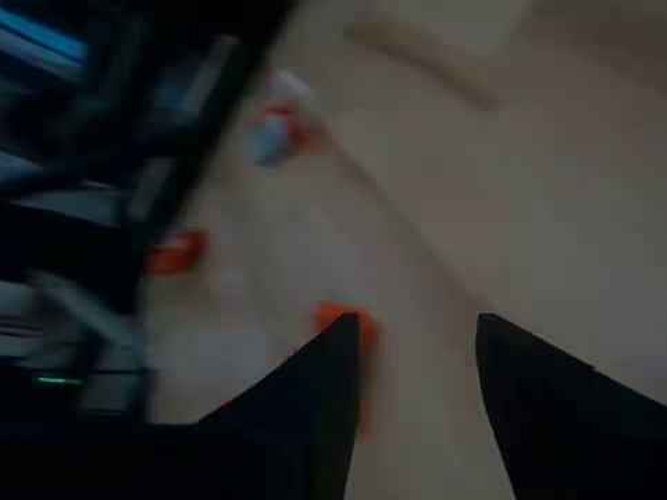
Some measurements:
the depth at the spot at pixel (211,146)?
21.1 in
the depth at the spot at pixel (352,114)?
13.0 in
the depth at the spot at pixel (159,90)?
34.5 in
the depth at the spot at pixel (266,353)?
13.0 in
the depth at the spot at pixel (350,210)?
11.8 in
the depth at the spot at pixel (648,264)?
5.9 in
